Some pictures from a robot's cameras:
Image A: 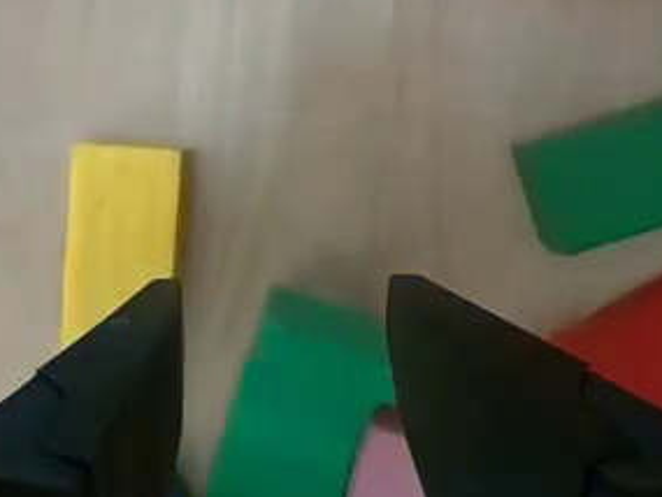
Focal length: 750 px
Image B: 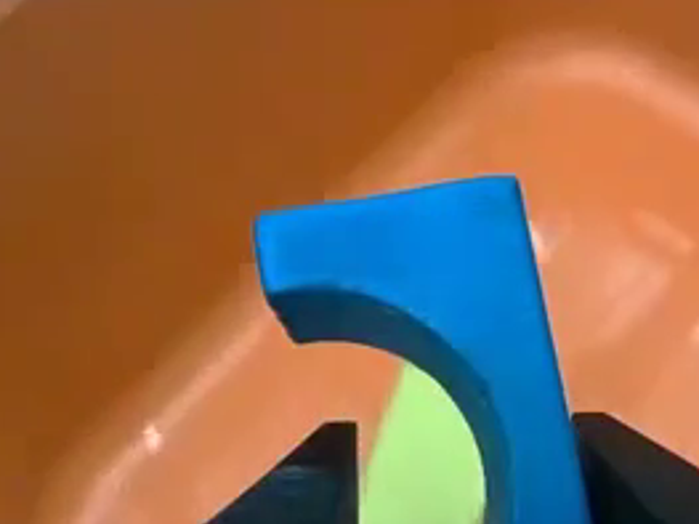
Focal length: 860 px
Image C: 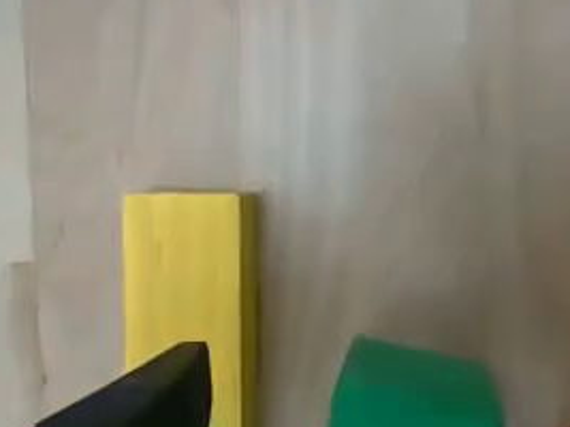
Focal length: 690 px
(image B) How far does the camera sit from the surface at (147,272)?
Around 23.0 cm
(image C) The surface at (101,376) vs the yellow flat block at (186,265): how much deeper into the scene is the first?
Around 2.1 cm
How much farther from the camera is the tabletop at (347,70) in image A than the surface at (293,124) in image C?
2.4 cm
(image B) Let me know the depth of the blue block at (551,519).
Around 8.7 cm
